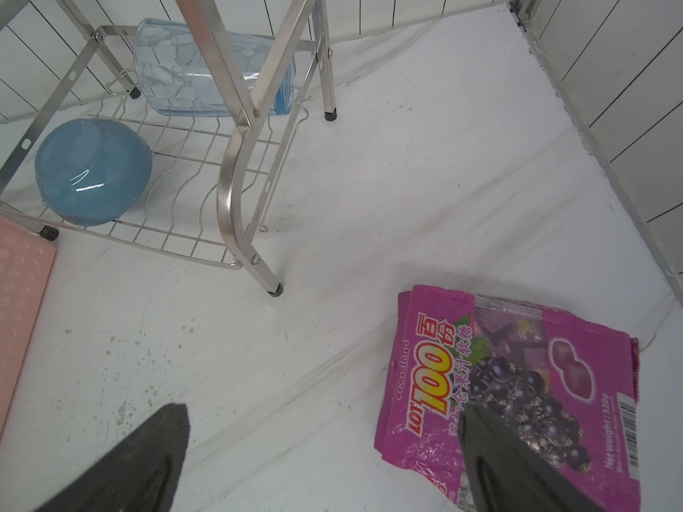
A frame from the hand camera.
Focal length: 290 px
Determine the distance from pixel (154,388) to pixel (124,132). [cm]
24.9 cm

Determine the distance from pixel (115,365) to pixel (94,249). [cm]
14.3 cm

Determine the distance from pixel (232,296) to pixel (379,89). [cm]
31.8 cm

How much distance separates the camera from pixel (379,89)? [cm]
39.7 cm

